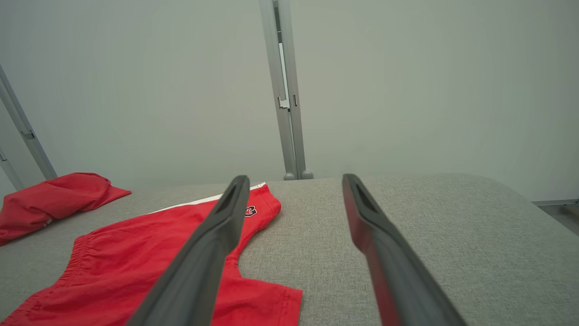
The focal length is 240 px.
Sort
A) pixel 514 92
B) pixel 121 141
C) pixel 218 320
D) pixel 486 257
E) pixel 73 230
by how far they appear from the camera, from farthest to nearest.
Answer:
pixel 121 141 > pixel 514 92 > pixel 73 230 > pixel 486 257 > pixel 218 320

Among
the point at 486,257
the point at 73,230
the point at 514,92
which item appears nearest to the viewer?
the point at 486,257

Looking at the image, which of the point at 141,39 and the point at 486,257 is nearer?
the point at 486,257

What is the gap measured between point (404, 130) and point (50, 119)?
1.111 meters

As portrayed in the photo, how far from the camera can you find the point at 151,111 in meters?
0.700

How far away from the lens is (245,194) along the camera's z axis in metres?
0.099

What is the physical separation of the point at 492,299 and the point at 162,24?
816 mm

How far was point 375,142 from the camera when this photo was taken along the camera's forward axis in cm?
69.9

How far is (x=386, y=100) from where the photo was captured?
64.6 centimetres

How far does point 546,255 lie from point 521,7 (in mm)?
576

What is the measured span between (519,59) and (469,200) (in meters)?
0.464

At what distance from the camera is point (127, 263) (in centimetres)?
28.3

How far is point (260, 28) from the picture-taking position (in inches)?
23.51

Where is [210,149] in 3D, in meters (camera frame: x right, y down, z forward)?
(-0.249, -0.044, 0.741)

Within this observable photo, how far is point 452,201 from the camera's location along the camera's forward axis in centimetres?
35.3

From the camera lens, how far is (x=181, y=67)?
0.644 meters

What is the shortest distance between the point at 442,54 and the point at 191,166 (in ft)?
2.558

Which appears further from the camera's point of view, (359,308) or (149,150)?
(149,150)

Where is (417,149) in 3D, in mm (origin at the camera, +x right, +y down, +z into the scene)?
(374, -41, 688)

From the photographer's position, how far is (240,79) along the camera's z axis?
2.132 ft

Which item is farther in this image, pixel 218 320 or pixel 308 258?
pixel 308 258

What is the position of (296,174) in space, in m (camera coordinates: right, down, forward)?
(0.024, 0.038, 0.753)

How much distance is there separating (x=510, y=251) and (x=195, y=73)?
73.2 centimetres
